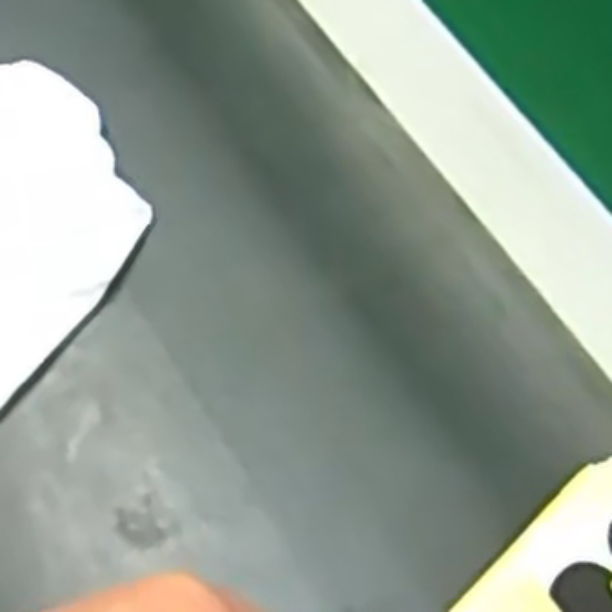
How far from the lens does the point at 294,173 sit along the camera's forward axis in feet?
1.289

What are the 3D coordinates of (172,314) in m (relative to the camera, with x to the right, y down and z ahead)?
(-0.040, 0.002, 0.388)

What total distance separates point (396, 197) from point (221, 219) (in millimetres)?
54

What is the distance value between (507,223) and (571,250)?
0.80 inches

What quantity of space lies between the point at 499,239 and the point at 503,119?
0.130ft

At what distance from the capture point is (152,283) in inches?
15.32

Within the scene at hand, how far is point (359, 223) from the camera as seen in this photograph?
1.274ft

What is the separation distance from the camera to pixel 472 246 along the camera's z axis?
382mm

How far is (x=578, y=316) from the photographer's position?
1.222 ft

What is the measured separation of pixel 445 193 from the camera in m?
0.385

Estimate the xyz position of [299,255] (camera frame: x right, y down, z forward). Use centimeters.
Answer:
(-0.2, -1.5, 39.0)

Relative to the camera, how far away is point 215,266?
0.390 metres

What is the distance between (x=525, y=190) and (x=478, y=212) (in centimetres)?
1.6

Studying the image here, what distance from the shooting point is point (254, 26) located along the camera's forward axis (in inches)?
16.21

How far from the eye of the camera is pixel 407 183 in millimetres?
388

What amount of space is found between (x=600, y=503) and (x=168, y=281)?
0.464 ft

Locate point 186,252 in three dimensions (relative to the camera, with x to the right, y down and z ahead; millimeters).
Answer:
(-36, -17, 392)
